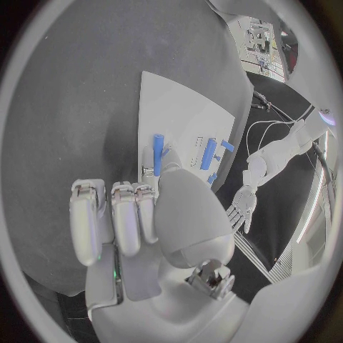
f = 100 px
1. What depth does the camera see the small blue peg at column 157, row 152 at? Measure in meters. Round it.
0.13 m
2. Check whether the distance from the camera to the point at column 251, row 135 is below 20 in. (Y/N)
N
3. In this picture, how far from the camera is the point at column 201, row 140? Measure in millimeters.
202 mm
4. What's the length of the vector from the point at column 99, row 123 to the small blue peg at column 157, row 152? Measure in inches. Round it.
3 in
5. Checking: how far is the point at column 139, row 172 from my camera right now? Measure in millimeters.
140 mm
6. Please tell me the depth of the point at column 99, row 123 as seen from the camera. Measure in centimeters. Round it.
8 cm
